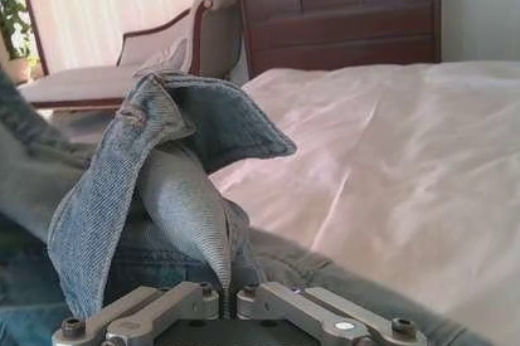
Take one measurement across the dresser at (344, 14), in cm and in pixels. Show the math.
Real size ~ 114.8 cm
Endpoints: (243, 23), (440, 7)
Size in the image = sqrt((440 - 243)**2 + (23 - 7)**2) = 198 px
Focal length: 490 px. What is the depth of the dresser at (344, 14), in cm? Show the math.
Distance from the camera = focal length * real size / size in the image = 490 * 114.8 / 198 = 284.1 cm
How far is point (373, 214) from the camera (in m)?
0.671
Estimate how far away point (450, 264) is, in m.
0.544
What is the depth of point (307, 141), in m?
0.951
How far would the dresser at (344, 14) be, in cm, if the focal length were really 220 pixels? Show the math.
Distance from the camera = focal length * real size / size in the image = 220 * 114.8 / 198 = 127.6 cm
